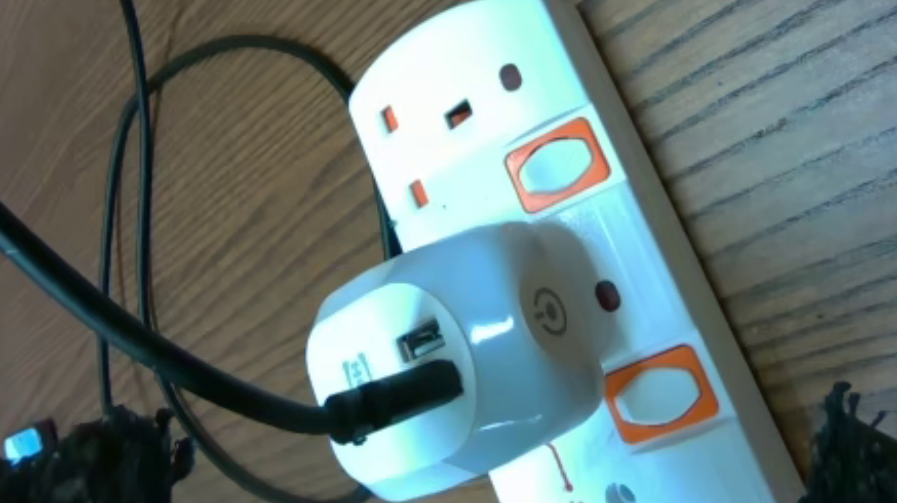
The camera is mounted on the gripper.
[request] Work out how far the gripper fingertips are from the white adapter @ column 462, row 302. (in centimetres) A rough figure will do. Answer in a sentence.
[reply] The gap is 4cm.
